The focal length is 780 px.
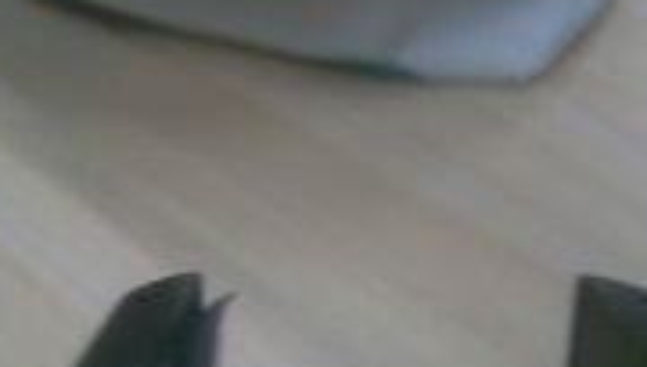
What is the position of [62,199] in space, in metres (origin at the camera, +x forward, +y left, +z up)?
(0.207, 0.069, -0.005)

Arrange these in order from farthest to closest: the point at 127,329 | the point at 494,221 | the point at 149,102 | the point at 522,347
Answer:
the point at 149,102 > the point at 494,221 > the point at 522,347 > the point at 127,329

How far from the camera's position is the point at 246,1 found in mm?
225

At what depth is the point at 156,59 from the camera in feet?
0.802

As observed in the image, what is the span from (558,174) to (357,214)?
5.5 cm

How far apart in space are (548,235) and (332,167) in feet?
0.192

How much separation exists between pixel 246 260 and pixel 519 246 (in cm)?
6.7

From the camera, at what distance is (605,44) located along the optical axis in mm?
243

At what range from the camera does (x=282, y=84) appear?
0.234 meters

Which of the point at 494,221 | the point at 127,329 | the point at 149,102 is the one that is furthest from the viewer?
the point at 149,102

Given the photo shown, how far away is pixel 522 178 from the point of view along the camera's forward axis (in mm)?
207

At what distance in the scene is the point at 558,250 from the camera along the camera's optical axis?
0.191 m

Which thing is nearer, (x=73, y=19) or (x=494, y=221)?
(x=494, y=221)

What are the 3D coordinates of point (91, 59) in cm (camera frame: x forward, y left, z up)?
(24.5, 7.1, 3.8)

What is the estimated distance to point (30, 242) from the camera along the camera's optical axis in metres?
0.197

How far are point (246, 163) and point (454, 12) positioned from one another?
69mm

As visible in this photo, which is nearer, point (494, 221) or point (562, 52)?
point (494, 221)

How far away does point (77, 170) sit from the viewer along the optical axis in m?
0.214

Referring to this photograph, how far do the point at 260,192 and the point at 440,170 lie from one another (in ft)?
0.157

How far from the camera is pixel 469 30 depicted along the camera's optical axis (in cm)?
22.1

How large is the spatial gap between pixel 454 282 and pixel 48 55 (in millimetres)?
146

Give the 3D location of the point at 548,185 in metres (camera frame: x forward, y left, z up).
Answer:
(0.205, -0.058, -0.001)

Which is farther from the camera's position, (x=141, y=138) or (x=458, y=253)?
(x=141, y=138)
